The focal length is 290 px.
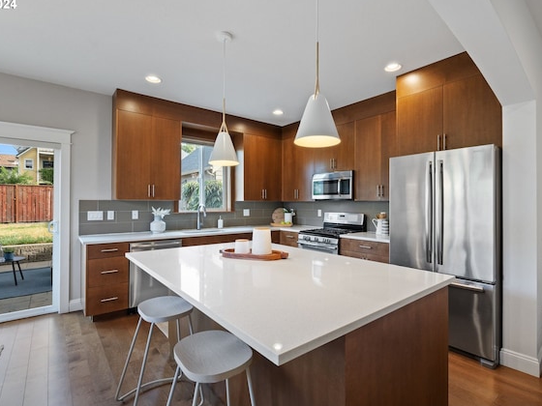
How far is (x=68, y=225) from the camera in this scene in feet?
11.4

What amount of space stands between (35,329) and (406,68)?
446 centimetres

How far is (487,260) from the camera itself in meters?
2.20

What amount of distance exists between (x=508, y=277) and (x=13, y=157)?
486 centimetres

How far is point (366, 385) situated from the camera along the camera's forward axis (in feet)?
3.71

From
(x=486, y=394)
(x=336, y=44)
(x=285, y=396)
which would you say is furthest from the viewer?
(x=336, y=44)

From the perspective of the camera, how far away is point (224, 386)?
1850 millimetres

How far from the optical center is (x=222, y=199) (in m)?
4.88

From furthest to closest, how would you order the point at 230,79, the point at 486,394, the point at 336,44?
the point at 230,79, the point at 336,44, the point at 486,394

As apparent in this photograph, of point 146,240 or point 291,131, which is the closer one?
point 146,240

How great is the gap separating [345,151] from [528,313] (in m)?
2.59

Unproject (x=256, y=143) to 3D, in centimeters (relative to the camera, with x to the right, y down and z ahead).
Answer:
(-22, -96, 475)

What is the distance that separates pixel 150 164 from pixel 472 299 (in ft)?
12.0

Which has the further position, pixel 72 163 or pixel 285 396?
pixel 72 163

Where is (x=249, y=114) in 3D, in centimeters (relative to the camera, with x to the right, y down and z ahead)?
(-32, -133, 443)

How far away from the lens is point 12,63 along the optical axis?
2908mm

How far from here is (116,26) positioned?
7.37 ft

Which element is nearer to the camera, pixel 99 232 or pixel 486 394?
pixel 486 394

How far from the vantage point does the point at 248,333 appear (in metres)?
0.92

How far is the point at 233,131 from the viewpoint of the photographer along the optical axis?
4.57 meters

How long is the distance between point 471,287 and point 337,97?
254 cm

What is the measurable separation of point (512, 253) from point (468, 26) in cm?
170

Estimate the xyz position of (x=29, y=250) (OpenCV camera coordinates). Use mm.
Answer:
(-2736, 543, 3455)
